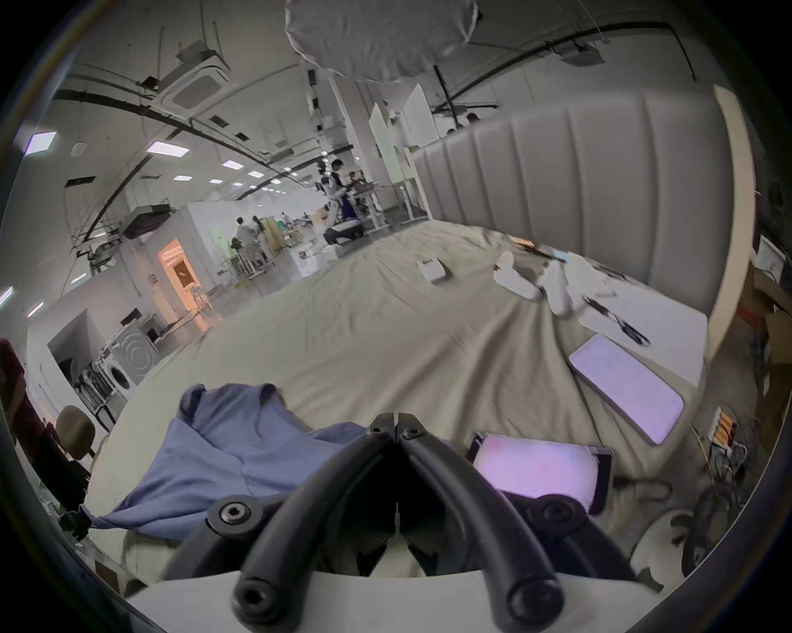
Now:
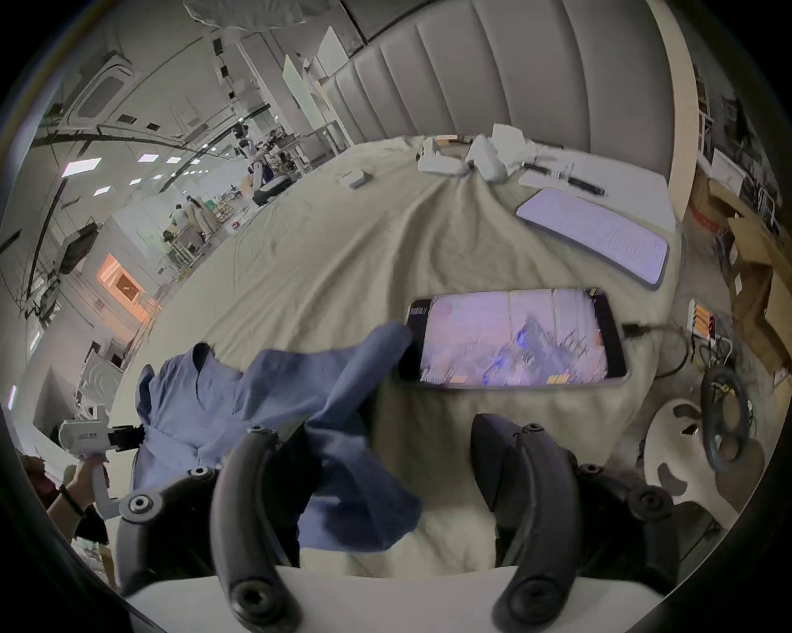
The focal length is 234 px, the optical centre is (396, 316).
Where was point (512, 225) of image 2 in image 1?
[563, 372]
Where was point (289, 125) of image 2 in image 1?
[369, 171]
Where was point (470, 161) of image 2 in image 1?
[542, 286]
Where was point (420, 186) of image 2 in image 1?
[494, 304]
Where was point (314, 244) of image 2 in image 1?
[393, 337]
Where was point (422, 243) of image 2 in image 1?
[489, 375]
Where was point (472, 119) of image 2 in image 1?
[549, 225]
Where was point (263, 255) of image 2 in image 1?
[340, 324]
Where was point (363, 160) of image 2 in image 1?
[442, 246]
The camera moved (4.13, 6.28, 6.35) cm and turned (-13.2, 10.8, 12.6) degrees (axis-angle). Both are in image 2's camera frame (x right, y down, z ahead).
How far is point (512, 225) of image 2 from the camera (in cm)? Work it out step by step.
Same point in image 1: (563, 372)
Lens distortion: too large to triangulate
Depth by eye ≈ 20.2 cm
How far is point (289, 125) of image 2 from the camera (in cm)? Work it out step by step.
Same point in image 1: (369, 171)
Lens distortion: too large to triangulate
Depth by eye ≈ 373.3 cm
